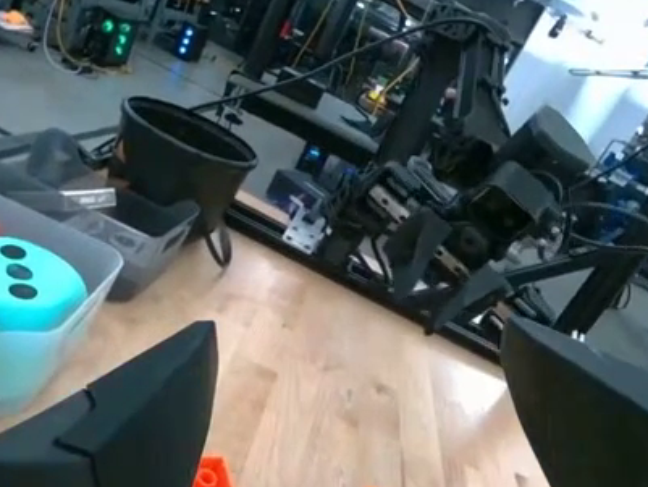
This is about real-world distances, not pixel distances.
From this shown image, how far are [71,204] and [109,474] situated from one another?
0.497 meters

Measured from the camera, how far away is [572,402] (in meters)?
0.084

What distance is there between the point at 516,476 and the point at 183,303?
15.80 inches

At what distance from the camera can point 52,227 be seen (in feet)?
1.355

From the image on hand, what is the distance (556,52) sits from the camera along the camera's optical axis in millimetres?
5007

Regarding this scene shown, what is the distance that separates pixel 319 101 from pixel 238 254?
1.931 ft

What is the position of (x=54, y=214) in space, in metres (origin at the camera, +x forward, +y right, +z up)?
(0.492, -0.259, 0.028)

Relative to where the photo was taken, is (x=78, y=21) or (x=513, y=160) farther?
(x=78, y=21)

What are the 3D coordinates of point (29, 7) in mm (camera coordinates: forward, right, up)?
(3857, -2223, 1782)

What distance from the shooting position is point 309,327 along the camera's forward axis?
2.083 feet

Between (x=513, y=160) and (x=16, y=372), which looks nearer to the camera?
(x=16, y=372)

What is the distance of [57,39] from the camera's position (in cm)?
386.9

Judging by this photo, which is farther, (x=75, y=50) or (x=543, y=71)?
(x=543, y=71)

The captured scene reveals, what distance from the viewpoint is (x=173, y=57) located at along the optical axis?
17.434 ft

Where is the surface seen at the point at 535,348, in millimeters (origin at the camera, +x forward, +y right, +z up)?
(94, 38, -19)

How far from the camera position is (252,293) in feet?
2.108

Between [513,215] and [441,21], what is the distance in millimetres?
340

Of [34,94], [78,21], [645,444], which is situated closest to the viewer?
[645,444]

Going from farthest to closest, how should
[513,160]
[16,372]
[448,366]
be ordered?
1. [448,366]
2. [513,160]
3. [16,372]

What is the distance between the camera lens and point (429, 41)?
685mm

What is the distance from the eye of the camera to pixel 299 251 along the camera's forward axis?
785 mm

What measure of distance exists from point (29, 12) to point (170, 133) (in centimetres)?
408.1

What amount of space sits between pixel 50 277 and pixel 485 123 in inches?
17.11
